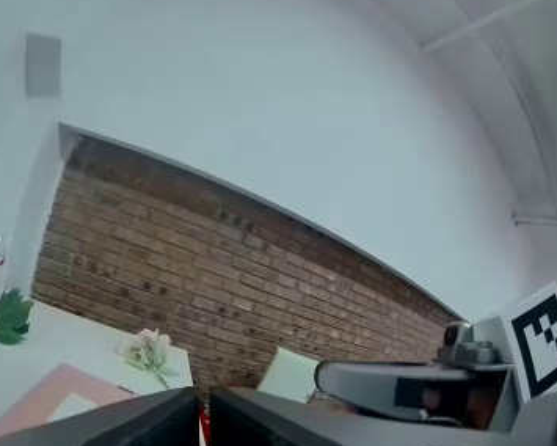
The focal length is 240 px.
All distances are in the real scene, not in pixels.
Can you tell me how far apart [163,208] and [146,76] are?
0.55m

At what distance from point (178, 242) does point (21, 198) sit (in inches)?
25.62

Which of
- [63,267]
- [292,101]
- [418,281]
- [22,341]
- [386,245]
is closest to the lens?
[22,341]

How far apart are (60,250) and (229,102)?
949 mm

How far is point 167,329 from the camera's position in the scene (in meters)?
0.93

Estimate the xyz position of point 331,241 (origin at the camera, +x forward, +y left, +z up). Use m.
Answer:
(1.321, -0.285, -0.091)

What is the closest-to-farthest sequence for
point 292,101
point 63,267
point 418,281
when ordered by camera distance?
point 63,267 < point 292,101 < point 418,281

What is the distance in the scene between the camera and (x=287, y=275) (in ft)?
3.94

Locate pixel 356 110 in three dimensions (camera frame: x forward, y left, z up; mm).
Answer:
(1226, -405, 560)

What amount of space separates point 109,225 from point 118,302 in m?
0.35

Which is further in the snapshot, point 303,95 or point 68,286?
point 303,95

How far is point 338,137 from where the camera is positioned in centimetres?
116.3

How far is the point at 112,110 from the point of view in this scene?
73.9 cm

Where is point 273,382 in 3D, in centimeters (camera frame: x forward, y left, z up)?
(94.5, -1.6, -71.0)

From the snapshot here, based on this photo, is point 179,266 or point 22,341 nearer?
point 22,341

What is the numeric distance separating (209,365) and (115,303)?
0.56 m

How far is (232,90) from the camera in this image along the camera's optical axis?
0.95 meters

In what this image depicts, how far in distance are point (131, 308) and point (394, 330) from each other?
1689 millimetres

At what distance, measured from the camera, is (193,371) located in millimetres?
970

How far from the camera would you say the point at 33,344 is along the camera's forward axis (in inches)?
13.38

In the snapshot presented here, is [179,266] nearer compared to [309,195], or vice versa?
[179,266]

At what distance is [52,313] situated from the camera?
518mm

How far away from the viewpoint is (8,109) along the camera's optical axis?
477 mm
